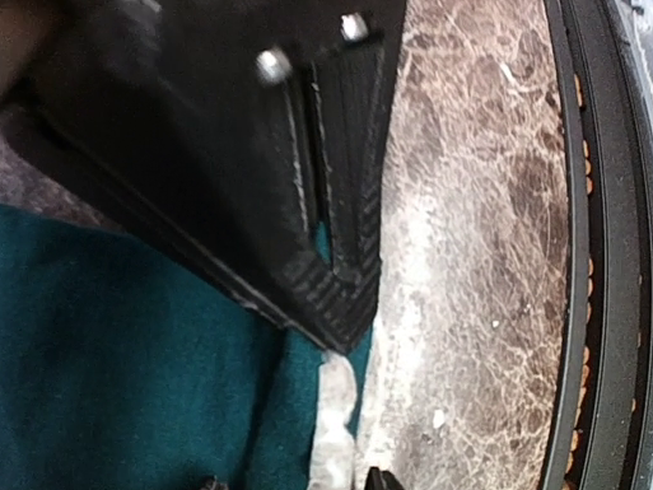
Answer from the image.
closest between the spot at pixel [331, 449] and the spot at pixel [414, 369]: The spot at pixel [331, 449]
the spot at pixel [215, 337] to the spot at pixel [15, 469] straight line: 7 cm
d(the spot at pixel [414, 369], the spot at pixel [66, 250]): 10 cm
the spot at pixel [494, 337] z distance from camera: 13 cm
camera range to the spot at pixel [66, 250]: 11 cm
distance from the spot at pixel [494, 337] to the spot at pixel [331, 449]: 7 cm
